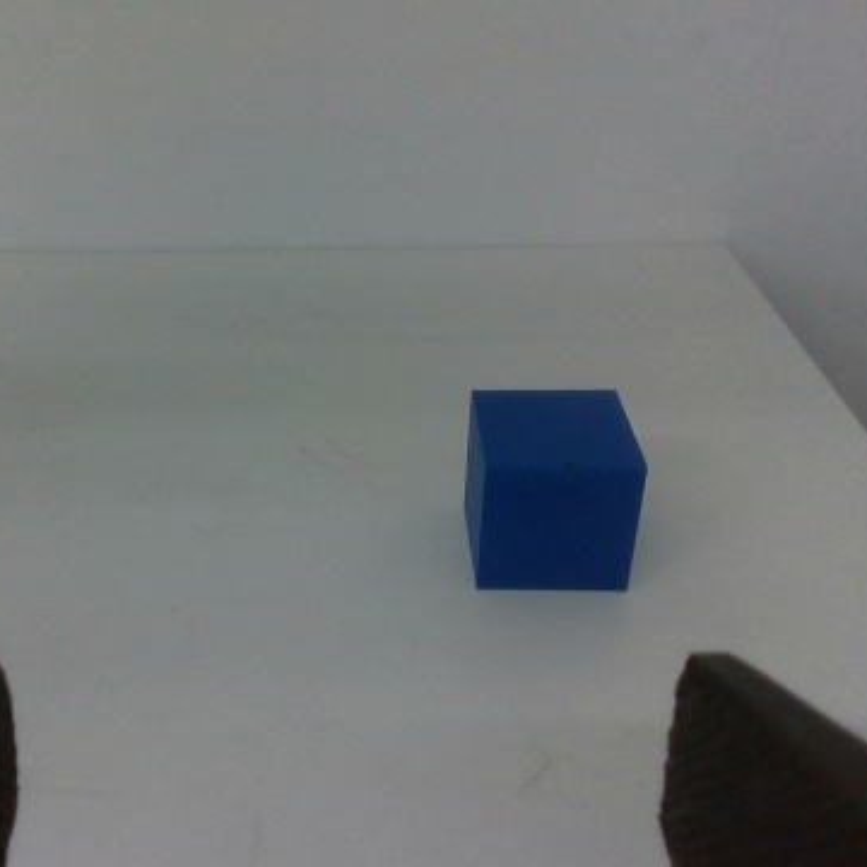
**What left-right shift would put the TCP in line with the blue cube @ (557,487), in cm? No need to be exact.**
8 cm to the right

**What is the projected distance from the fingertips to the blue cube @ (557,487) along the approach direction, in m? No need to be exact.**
0.22 m

